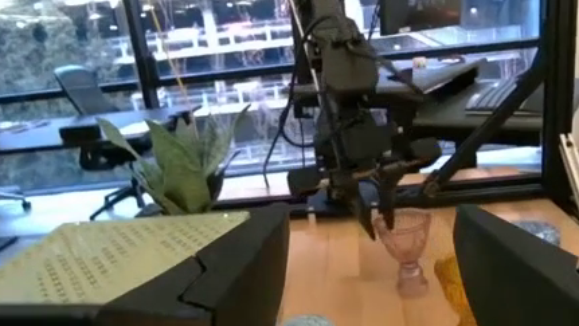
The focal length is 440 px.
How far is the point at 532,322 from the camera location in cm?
6.9

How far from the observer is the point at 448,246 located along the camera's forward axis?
1.974 feet

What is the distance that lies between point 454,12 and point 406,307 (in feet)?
3.970

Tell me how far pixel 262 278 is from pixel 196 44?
3393 mm

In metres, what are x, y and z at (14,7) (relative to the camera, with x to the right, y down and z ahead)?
(-2.007, -1.145, 3.319)

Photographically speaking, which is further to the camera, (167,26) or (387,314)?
(167,26)

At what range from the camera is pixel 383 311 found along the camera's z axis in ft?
1.611

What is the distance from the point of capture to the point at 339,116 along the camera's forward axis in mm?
518

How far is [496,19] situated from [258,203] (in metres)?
2.924

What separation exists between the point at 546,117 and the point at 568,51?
108 millimetres

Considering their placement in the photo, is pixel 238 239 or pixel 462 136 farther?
pixel 462 136

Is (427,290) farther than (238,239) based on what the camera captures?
Yes

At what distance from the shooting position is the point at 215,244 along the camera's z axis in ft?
0.268

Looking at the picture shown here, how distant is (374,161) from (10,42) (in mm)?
3733

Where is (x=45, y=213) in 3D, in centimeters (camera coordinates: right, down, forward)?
(-175.3, 36.5, 331.3)

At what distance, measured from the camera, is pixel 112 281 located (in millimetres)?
377

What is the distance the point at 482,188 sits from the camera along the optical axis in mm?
746

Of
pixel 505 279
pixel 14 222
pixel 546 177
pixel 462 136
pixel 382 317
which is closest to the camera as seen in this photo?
pixel 505 279

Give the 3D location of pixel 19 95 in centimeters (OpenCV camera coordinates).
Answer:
(-206.8, -52.2, 351.6)

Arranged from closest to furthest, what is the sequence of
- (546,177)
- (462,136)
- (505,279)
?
1. (505,279)
2. (546,177)
3. (462,136)

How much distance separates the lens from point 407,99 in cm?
108.1

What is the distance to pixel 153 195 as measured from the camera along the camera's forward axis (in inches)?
21.13

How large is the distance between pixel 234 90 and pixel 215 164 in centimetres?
286.1
